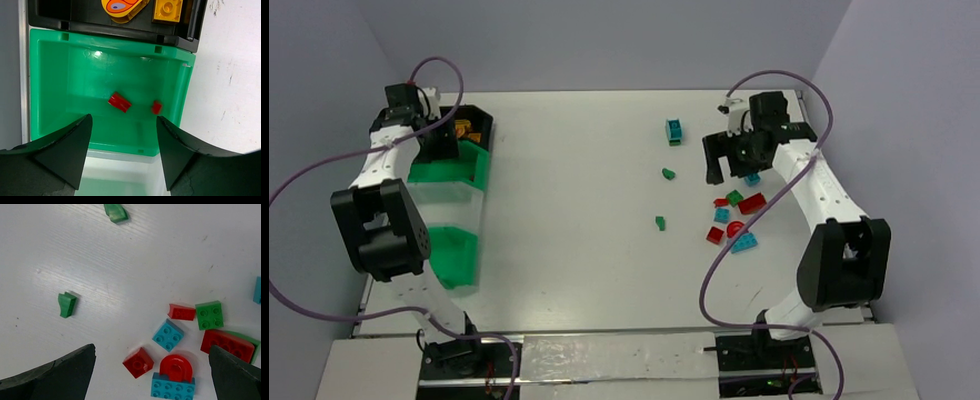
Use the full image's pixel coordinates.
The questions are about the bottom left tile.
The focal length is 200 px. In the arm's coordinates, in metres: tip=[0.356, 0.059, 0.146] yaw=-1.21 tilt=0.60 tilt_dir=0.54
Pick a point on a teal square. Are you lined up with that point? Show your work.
Teal square: pixel (168, 335)
Where the gripper would land, going straight down: (167, 311)
Error right in the picture ~ 0.002 m
Error up in the picture ~ -0.029 m
Picture right, in the arm's axes = (cos(yaw), sin(yaw)) = (cos(-1.21), sin(-1.21)) = (0.353, -0.936)
Picture up, in the arm's axes = (-sin(yaw), cos(yaw)) = (0.936, 0.353)
Move = error right * picture right + error up * picture up = 0.002 * (0.353, -0.936) + (-0.029) * (0.936, 0.353) = (-0.026, -0.012) m
Goal = tip + move = (0.356, 0.059) + (-0.026, -0.012) = (0.330, 0.047) m
Length of the move = sqrt((-0.026)**2 + (-0.012)**2) = 0.029 m
Lined up (within 0.02 m)? 0.029 >= 0.02, so no
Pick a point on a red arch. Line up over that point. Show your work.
Red arch: pixel (176, 367)
Where the gripper would land, going straight down: (167, 311)
Error right in the picture ~ 0.014 m
Error up in the picture ~ -0.079 m
Picture right, in the arm's axes = (cos(yaw), sin(yaw)) = (cos(-1.21), sin(-1.21)) = (0.353, -0.936)
Picture up, in the arm's axes = (-sin(yaw), cos(yaw)) = (0.936, 0.353)
Move = error right * picture right + error up * picture up = 0.014 * (0.353, -0.936) + (-0.079) * (0.936, 0.353) = (-0.069, -0.041) m
Goal = tip + move = (0.356, 0.059) + (-0.069, -0.041) = (0.287, 0.018) m
Length of the move = sqrt((-0.069)**2 + (-0.041)**2) = 0.080 m
Lined up already (within 0.02 m)? 0.080 >= 0.02, so no
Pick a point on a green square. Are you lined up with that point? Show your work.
Green square: pixel (210, 315)
Where the gripper would land, going straight down: (167, 311)
Error right in the picture ~ 0.056 m
Error up in the picture ~ 0.000 m
Picture right, in the arm's axes = (cos(yaw), sin(yaw)) = (cos(-1.21), sin(-1.21)) = (0.353, -0.936)
Picture up, in the arm's axes = (-sin(yaw), cos(yaw)) = (0.936, 0.353)
Move = error right * picture right + error up * picture up = 0.056 * (0.353, -0.936) + 0.000 * (0.936, 0.353) = (0.020, -0.052) m
Goal = tip + move = (0.356, 0.059) + (0.020, -0.052) = (0.376, 0.007) m
Length of the move = sqrt(0.020**2 + (-0.052)**2) = 0.056 m
Lined up (within 0.02 m)? 0.056 >= 0.02, so no
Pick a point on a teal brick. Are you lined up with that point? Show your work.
Teal brick: pixel (173, 387)
Where the gripper would land, going straight down: (167, 311)
Error right in the picture ~ 0.011 m
Error up in the picture ~ -0.110 m
Picture right, in the arm's axes = (cos(yaw), sin(yaw)) = (cos(-1.21), sin(-1.21)) = (0.353, -0.936)
Picture up, in the arm's axes = (-sin(yaw), cos(yaw)) = (0.936, 0.353)
Move = error right * picture right + error up * picture up = 0.011 * (0.353, -0.936) + (-0.110) * (0.936, 0.353) = (-0.099, -0.049) m
Goal = tip + move = (0.356, 0.059) + (-0.099, -0.049) = (0.257, 0.010) m
Length of the move = sqrt((-0.099)**2 + (-0.049)**2) = 0.110 m
Lined up (within 0.02 m)? 0.110 >= 0.02, so no
